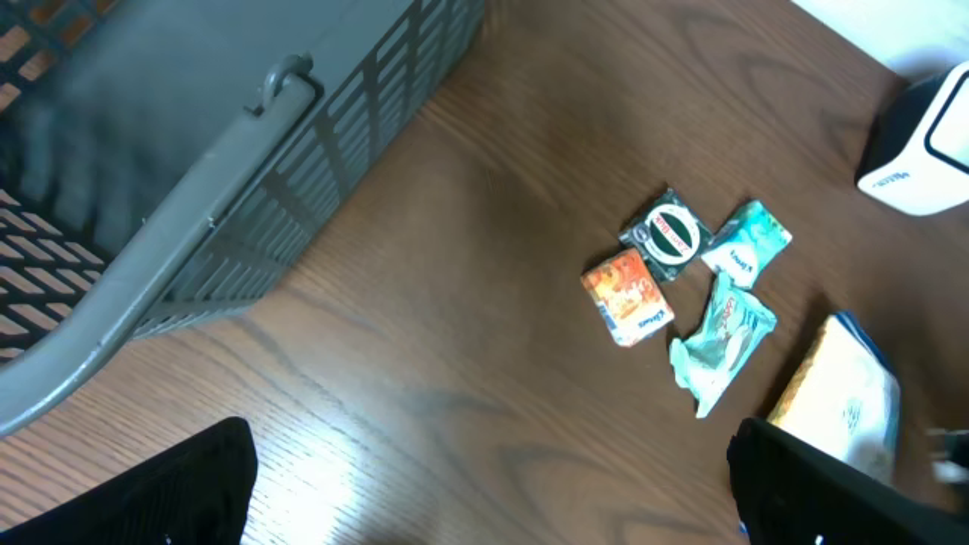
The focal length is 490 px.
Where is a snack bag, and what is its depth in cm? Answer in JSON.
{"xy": [751, 239], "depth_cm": 45.1}
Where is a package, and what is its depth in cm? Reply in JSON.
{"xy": [707, 358], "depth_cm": 44.3}
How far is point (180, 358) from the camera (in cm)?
39.9
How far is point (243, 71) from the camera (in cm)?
40.5
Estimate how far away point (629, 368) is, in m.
0.454
